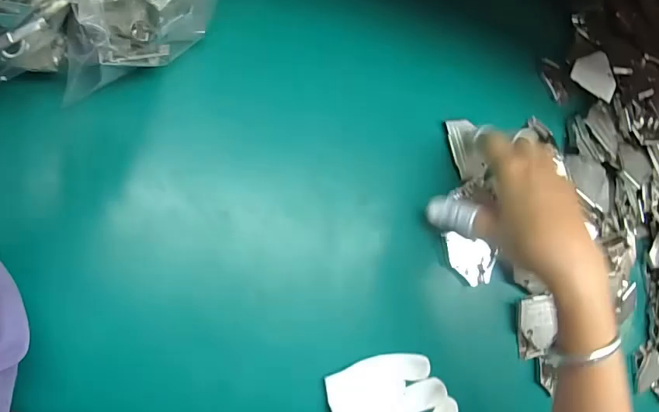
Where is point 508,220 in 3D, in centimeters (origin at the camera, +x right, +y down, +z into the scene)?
(11.7, 0.7, 29.4)

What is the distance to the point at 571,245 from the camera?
0.262 metres

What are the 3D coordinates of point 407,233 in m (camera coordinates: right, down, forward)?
(0.061, 0.020, 0.370)

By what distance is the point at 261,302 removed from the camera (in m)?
0.322

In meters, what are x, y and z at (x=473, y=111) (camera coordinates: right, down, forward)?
(0.131, -0.086, 0.411)

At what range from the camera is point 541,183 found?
11.41 inches

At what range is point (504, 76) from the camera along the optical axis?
0.433 m

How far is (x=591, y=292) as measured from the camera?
254 mm

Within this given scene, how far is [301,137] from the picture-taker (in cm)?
34.9

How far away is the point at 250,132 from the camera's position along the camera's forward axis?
0.334 m

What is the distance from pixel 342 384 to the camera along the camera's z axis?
1.054ft

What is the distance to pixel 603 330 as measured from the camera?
0.257 metres
